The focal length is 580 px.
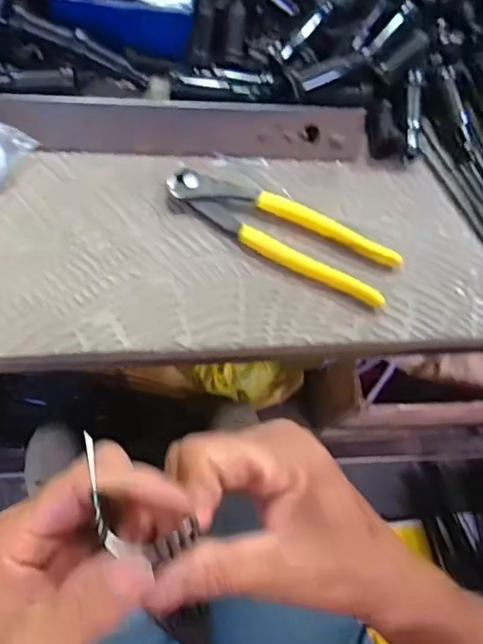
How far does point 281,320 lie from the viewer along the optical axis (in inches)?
15.85

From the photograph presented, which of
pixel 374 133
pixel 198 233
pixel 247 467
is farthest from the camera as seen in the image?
pixel 374 133

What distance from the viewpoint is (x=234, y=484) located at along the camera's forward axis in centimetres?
22.6

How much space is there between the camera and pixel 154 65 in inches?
17.63

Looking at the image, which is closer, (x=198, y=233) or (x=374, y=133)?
(x=198, y=233)

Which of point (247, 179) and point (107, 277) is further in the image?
point (247, 179)

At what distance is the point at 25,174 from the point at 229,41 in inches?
7.63

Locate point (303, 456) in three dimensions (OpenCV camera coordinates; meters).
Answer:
(0.021, 0.052, 0.229)

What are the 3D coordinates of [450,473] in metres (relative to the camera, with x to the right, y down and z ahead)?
(0.400, 0.304, 1.255)

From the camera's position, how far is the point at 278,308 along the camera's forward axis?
0.406m

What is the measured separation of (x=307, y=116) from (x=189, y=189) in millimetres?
112

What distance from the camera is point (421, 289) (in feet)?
1.446

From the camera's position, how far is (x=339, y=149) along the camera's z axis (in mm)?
462

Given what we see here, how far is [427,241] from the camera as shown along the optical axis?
1.510 ft

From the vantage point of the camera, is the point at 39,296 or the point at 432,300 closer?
the point at 39,296

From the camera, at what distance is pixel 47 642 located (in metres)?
0.187

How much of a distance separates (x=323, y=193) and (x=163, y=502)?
30.0cm

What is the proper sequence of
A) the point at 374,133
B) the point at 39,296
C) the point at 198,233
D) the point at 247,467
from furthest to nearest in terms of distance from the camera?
the point at 374,133 > the point at 198,233 > the point at 39,296 > the point at 247,467

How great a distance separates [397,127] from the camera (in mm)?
471

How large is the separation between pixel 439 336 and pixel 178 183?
0.681 feet

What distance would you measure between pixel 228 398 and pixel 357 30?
31.06 inches

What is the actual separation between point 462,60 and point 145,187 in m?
0.285

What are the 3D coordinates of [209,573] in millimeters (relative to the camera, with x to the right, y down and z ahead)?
(-13, 92, 211)
